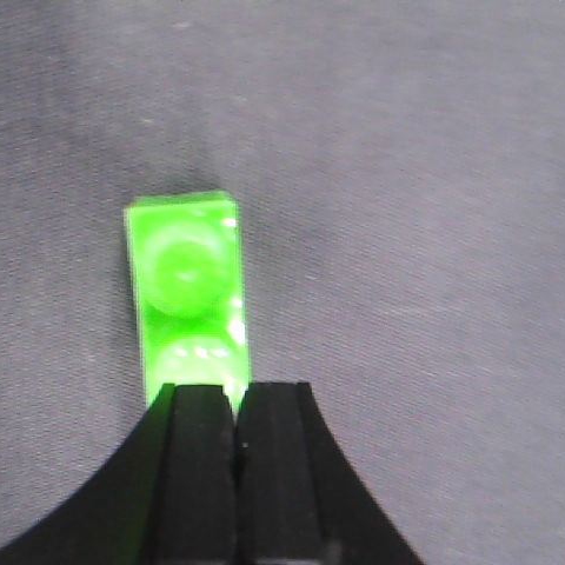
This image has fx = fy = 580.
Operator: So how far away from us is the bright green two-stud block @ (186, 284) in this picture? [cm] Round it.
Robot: 16 centimeters from the camera.
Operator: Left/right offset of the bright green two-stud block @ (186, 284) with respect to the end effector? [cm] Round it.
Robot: About 1 centimeter to the left, I think.
